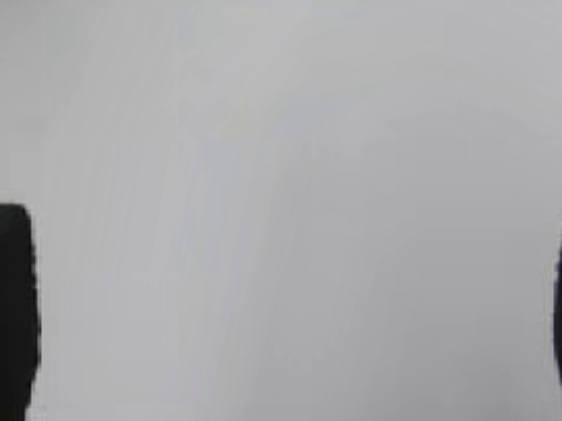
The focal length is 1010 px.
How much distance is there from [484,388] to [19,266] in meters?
0.243

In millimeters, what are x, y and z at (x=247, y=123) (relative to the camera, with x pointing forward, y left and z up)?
(377, 12, 32)

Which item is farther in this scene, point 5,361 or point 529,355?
point 529,355

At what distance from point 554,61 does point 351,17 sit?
0.263ft

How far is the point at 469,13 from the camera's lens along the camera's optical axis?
39.3cm

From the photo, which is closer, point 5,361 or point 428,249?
point 5,361

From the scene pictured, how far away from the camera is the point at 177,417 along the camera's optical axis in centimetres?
33.6

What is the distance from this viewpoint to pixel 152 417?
1.103 feet

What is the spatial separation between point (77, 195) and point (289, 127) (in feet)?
0.262

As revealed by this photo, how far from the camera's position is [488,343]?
1.115ft

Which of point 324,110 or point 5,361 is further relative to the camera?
point 324,110

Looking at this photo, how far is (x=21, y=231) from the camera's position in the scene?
11.6 cm

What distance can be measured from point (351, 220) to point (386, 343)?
0.044m

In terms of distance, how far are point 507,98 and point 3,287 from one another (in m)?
0.295

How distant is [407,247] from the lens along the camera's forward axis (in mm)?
354

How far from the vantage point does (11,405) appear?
0.115m

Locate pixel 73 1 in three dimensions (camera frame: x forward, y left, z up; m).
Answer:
(0.403, 0.083, 0.084)

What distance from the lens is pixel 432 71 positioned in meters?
0.383

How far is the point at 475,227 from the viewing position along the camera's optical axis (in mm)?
356

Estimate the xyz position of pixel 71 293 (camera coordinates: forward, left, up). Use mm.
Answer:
(354, 70, -27)

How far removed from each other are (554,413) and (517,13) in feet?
0.502
